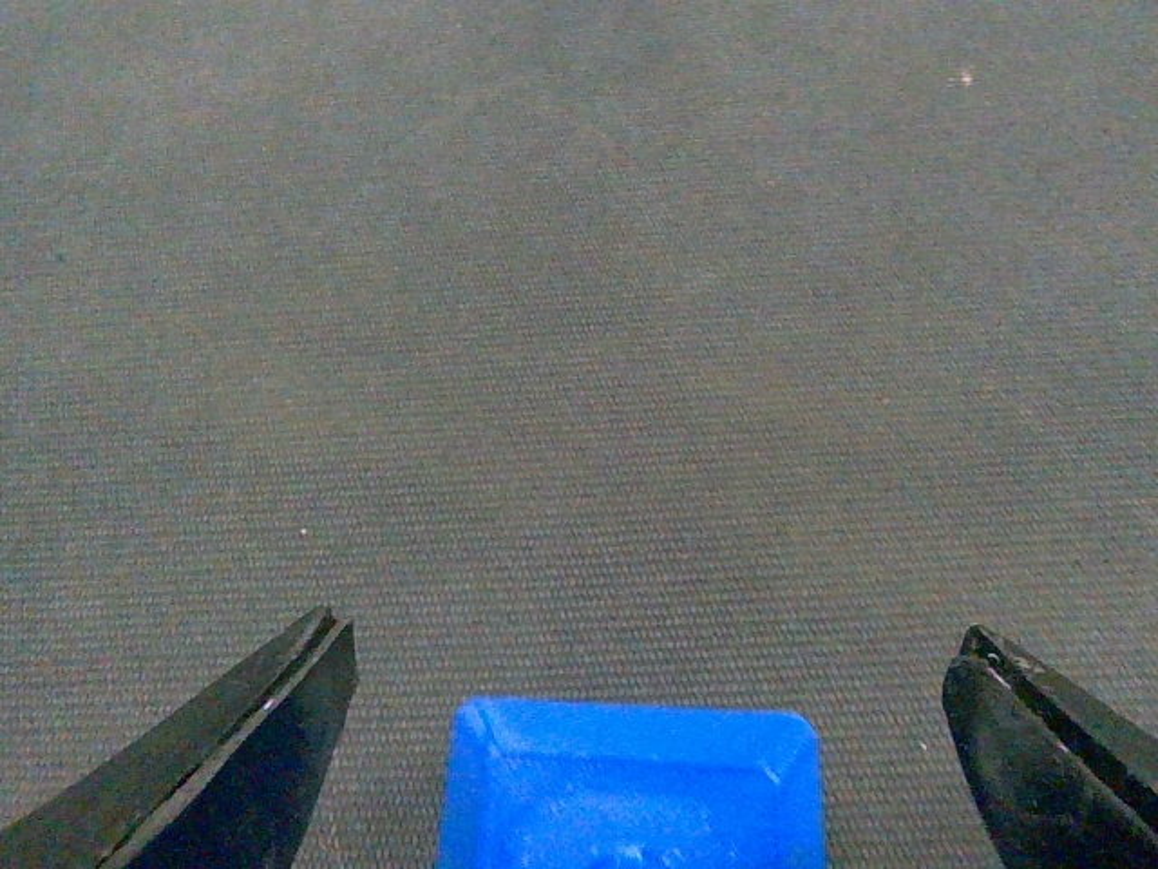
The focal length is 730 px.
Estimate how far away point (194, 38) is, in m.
0.262
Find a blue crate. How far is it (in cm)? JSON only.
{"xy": [556, 786], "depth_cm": 8.3}
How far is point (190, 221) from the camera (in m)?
0.219
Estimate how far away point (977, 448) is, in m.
0.173
